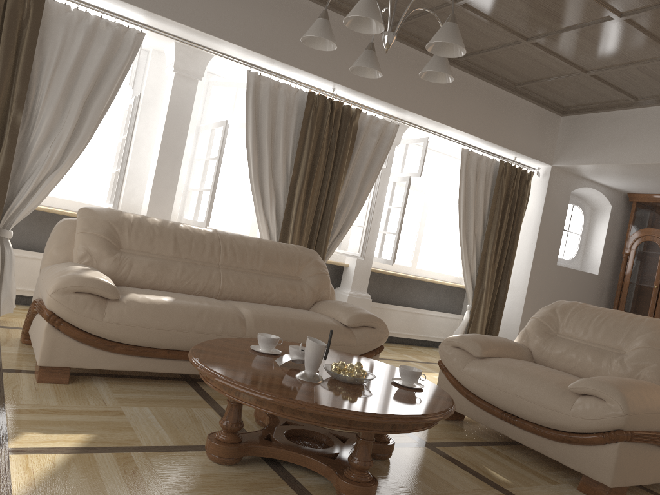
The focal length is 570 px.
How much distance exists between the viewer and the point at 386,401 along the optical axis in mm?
2178

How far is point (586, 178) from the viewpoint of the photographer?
6640 millimetres

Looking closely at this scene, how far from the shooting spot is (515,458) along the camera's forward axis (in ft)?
10.2

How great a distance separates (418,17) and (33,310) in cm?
352

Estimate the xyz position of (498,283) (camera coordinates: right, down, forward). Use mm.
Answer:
(1843, 391, 6249)

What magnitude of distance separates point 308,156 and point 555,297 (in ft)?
11.7

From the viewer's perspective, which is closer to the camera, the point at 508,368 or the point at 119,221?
the point at 508,368

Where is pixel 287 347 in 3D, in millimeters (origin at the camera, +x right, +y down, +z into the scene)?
(-213, 503, 2890)

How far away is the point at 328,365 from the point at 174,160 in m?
2.87

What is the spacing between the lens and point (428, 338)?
6.70 metres

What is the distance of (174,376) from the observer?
339 centimetres

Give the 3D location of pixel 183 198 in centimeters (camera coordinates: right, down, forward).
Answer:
(-135, -45, 527)

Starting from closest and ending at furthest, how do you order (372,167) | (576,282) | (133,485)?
(133,485), (372,167), (576,282)

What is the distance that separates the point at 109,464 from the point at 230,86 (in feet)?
12.5

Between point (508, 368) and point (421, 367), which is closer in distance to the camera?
point (508, 368)

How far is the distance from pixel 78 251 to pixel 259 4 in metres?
2.36

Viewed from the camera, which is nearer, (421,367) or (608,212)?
(421,367)

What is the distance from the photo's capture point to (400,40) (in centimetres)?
506

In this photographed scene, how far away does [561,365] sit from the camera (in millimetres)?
3545

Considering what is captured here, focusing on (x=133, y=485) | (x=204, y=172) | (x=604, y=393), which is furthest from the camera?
(x=204, y=172)

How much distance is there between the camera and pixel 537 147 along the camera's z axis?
6173 millimetres

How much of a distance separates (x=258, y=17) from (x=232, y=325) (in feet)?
8.21

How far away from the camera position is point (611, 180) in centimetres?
647
